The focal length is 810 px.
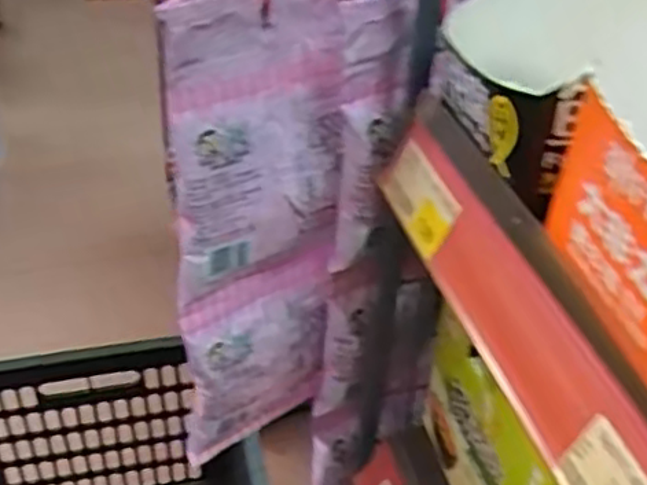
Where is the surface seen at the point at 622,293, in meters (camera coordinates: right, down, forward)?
(0.097, 0.016, 0.267)

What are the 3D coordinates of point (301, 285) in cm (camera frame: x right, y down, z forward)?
(-1.4, 2.7, 52.3)

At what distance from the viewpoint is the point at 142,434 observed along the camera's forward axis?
0.99 m

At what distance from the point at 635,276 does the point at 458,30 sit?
14.6 centimetres

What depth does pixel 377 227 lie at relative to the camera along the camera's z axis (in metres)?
0.47

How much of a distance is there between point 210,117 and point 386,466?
28.8 cm

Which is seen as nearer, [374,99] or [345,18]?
[345,18]

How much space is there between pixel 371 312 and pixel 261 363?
79 mm

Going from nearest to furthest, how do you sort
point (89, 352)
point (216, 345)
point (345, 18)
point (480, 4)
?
point (480, 4), point (345, 18), point (216, 345), point (89, 352)

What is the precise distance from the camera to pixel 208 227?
43.2 cm

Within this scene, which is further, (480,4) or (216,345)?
(216,345)

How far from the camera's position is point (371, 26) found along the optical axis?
0.40m

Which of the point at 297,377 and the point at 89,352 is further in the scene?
the point at 89,352

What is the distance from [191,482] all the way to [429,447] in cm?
59.4

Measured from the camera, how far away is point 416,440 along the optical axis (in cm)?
55.4

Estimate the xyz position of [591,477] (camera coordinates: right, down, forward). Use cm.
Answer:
(8.6, 7.6, 26.6)

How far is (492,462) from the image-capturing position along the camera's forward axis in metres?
0.44

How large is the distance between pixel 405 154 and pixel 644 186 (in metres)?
0.17

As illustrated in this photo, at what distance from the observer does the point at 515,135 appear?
12.28 inches

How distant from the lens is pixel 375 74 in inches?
16.55

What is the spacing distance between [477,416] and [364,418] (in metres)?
0.15

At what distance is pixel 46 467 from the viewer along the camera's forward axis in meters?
0.99

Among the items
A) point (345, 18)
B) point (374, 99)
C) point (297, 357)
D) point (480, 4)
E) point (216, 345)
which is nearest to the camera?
point (480, 4)
